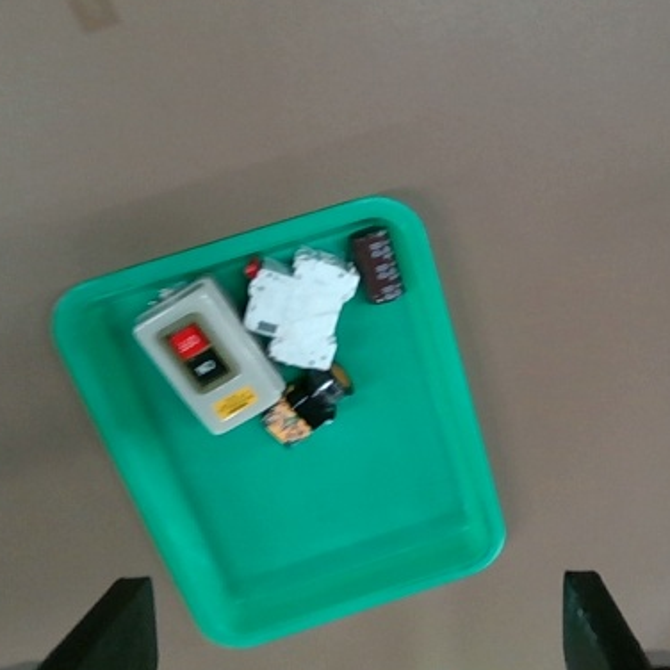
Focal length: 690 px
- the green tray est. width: 26 cm
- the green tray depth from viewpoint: 58 cm
